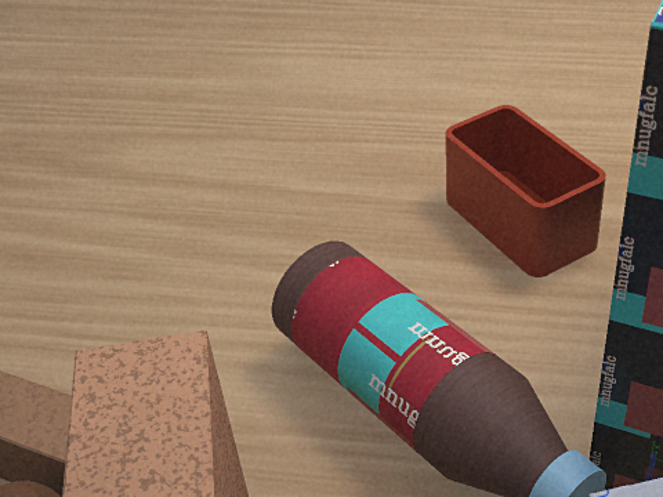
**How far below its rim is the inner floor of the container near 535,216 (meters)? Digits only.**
0.042

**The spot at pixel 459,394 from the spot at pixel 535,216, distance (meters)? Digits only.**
0.123

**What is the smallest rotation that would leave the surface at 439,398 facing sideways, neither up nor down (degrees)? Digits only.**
55

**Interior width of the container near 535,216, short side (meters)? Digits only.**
0.039

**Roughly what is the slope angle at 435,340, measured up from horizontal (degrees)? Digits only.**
5

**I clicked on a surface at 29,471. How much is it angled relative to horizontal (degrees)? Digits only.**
90

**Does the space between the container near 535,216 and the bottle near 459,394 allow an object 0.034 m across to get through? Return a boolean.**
True

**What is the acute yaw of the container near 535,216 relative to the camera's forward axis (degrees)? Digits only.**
26

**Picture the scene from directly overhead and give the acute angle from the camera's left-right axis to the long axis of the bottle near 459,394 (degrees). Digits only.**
51

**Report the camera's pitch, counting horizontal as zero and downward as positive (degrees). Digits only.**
41

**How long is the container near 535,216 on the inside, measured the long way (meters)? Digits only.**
0.076

